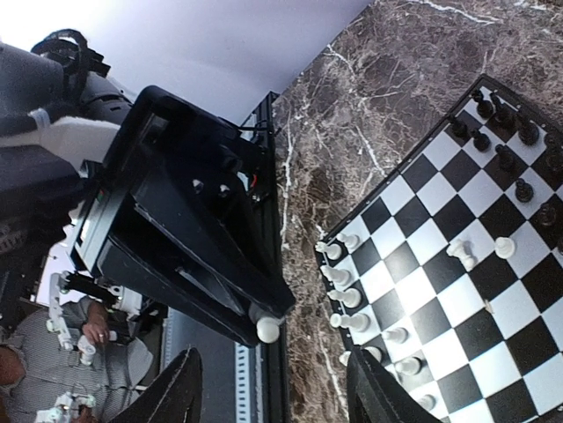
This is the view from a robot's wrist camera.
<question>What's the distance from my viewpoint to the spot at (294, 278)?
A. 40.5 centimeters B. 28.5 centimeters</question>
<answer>A</answer>
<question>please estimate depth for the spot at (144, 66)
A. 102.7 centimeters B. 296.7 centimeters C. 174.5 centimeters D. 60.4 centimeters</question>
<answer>D</answer>
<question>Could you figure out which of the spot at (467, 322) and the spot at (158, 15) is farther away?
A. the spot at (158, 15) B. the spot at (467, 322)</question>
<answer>A</answer>
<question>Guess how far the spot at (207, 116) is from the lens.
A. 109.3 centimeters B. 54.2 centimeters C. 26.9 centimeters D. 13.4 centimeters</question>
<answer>D</answer>
